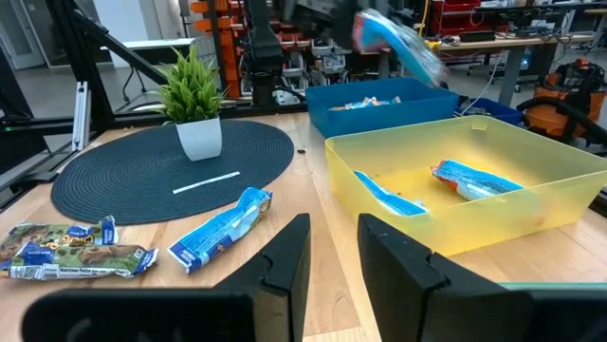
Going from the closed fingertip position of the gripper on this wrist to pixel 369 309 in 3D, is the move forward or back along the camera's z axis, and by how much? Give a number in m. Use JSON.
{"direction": "forward", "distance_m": 0.137}

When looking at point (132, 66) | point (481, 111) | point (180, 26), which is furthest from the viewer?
point (180, 26)

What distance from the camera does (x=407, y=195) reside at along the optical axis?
1.275 feet

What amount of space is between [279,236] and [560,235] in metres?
0.35

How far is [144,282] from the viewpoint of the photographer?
0.919 ft

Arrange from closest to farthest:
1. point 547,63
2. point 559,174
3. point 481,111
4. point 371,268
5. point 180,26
point 371,268
point 559,174
point 481,111
point 547,63
point 180,26

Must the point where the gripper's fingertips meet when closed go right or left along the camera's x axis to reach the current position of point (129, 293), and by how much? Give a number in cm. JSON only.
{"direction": "left", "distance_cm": 3.0}

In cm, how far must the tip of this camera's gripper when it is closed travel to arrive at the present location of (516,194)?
23.8

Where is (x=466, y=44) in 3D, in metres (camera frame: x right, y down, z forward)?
(1.224, -0.976, 2.310)

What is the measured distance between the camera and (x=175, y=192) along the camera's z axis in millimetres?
416

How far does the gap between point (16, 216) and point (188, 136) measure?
0.766ft

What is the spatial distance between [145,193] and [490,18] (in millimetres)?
4425

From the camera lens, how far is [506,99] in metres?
2.80

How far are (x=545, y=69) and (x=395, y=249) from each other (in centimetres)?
433.0

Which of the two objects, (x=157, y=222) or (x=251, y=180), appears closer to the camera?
(x=157, y=222)

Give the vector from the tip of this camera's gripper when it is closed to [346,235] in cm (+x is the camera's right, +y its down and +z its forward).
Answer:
(3.4, 4.8, 21.8)

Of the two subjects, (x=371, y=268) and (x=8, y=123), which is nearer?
(x=371, y=268)

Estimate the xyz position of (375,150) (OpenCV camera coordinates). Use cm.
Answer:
(9.4, -3.0, 41.3)

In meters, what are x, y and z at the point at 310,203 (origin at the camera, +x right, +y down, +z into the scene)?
(0.007, 0.039, 0.382)

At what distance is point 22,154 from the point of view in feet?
7.84

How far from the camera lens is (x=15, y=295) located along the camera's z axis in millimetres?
274

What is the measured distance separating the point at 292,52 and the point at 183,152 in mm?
1975

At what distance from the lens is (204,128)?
47.3 centimetres

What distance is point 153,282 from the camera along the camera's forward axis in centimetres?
28.0

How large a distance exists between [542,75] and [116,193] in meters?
4.25

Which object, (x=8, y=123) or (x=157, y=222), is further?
(x=8, y=123)

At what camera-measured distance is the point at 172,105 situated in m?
0.45
